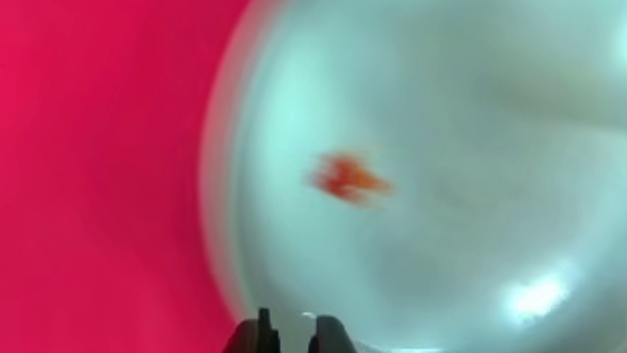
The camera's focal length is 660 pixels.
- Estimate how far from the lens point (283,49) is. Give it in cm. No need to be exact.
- 19 centimeters
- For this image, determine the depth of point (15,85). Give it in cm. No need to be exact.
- 17 centimeters
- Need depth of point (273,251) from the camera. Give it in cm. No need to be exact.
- 20 centimeters
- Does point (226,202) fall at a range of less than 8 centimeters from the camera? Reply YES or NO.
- NO
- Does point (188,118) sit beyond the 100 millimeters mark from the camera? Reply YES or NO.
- YES
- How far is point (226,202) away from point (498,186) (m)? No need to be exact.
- 0.09 meters
